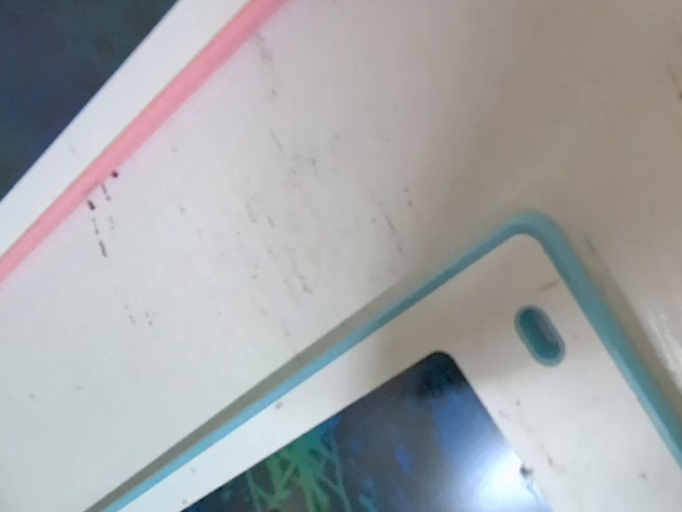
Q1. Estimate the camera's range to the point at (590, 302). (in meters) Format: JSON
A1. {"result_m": 0.088}

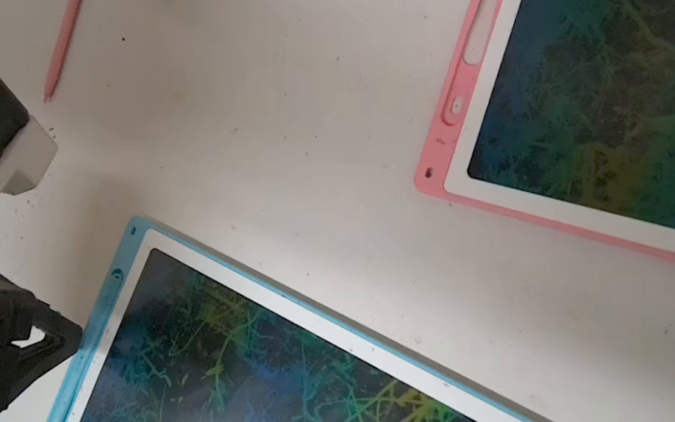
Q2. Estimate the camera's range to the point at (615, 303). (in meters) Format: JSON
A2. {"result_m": 0.214}

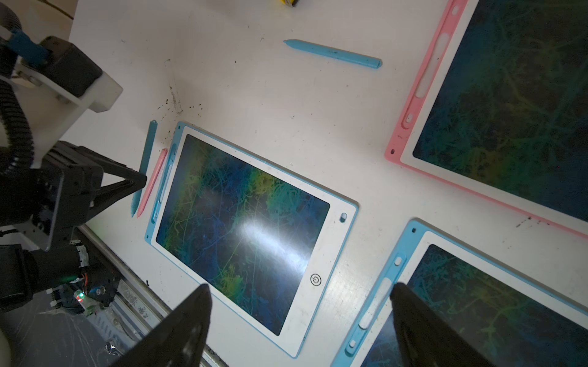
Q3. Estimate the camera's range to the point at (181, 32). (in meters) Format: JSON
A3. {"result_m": 0.311}

